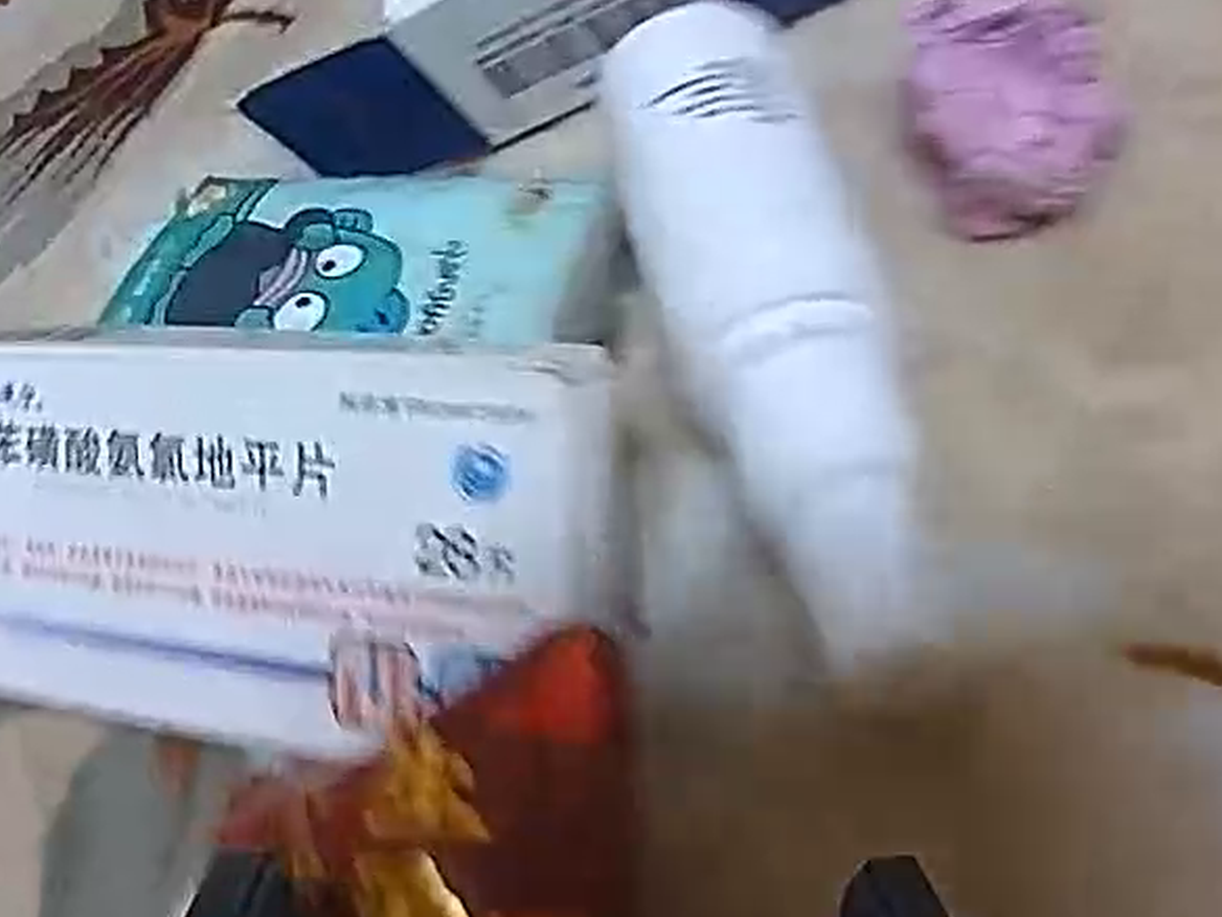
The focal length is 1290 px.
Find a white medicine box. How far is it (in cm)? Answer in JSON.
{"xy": [252, 528], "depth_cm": 15.2}
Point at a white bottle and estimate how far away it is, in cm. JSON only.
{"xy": [773, 340], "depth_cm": 14.1}
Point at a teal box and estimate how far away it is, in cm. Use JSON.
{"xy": [358, 266], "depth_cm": 17.5}
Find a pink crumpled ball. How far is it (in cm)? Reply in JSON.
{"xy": [1005, 107], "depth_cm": 14.4}
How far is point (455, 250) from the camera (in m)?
0.174
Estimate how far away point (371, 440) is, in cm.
14.5
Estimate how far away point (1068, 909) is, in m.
0.117
